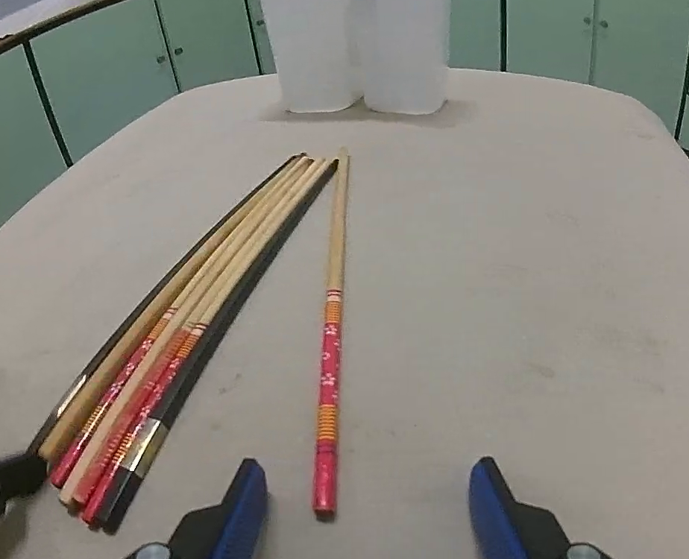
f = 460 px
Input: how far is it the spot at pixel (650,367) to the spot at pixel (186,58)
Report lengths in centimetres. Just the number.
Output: 179.9
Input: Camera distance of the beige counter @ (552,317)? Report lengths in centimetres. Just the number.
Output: 16.1
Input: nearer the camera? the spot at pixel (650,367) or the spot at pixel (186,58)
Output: spot at pixel (650,367)
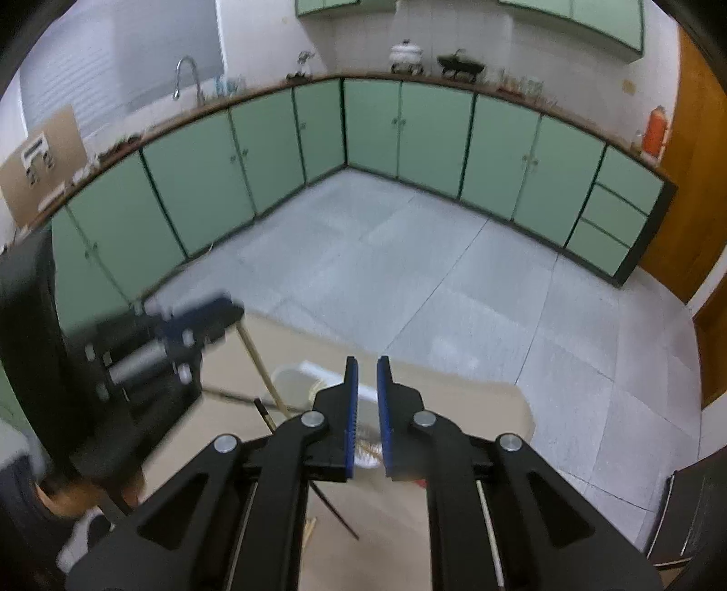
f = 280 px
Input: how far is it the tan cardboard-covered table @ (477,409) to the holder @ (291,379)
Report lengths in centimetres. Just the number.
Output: 27.7
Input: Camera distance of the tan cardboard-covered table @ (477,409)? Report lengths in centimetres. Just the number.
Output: 37.6
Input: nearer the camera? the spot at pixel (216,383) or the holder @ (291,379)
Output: holder @ (291,379)
